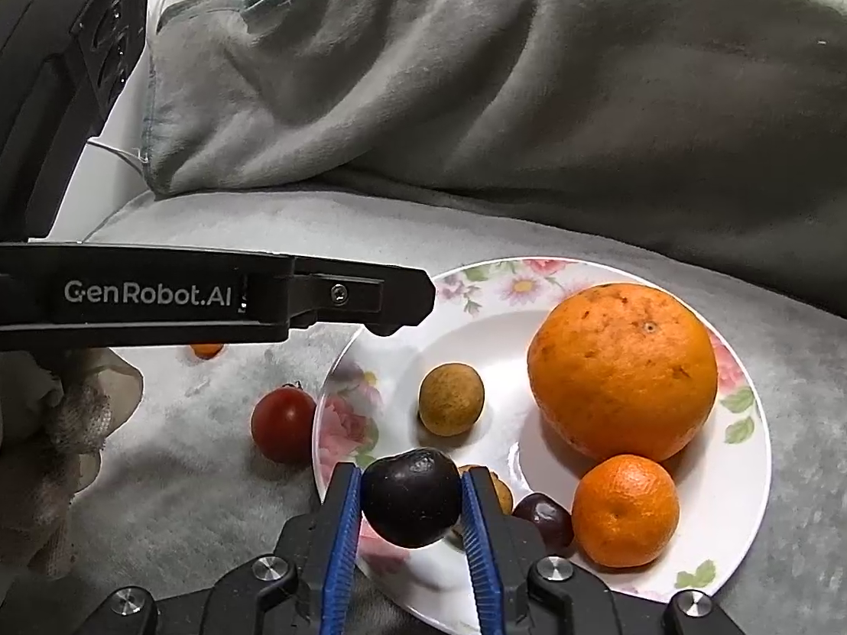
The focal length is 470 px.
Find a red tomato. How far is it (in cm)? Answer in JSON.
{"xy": [283, 424], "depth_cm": 18.9}
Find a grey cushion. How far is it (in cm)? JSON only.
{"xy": [556, 76], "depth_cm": 21.8}
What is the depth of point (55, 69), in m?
0.064
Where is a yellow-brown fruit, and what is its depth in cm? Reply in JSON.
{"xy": [451, 400], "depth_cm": 18.3}
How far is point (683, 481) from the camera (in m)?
0.154
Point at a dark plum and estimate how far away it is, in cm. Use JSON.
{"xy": [412, 498], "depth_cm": 11.3}
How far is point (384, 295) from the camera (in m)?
0.139
